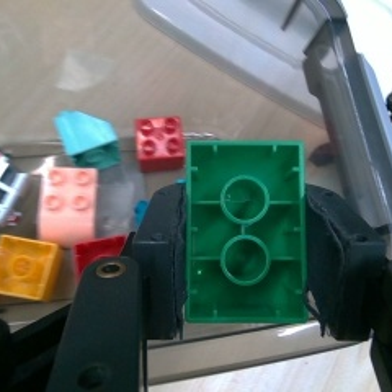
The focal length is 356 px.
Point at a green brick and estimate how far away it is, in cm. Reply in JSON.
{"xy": [245, 229], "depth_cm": 10.0}
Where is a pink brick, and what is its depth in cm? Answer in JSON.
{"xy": [67, 203], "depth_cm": 21.4}
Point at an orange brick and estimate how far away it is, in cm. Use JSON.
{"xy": [20, 267], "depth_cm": 20.0}
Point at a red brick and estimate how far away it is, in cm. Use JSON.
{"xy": [157, 143], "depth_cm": 23.8}
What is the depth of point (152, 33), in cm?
29.6
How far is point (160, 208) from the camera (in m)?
0.093
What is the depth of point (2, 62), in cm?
26.7
